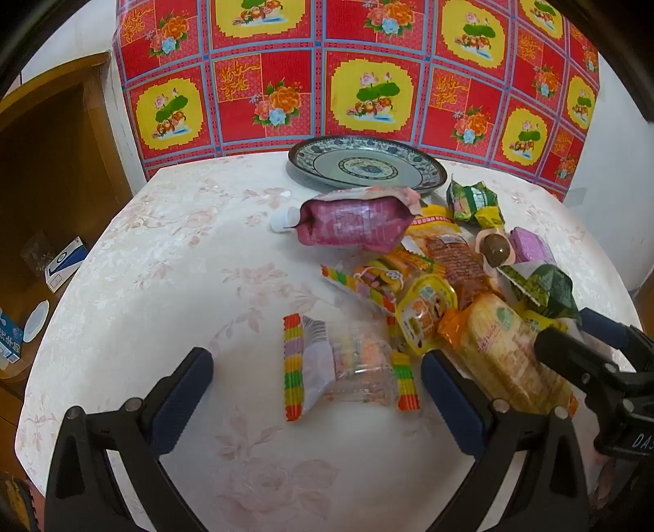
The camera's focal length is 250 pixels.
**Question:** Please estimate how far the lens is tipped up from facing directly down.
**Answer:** 45 deg

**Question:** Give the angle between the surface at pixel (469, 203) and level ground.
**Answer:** 38 deg

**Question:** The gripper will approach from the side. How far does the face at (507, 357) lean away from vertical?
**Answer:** 79 deg

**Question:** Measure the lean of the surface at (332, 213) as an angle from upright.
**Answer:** 31 deg

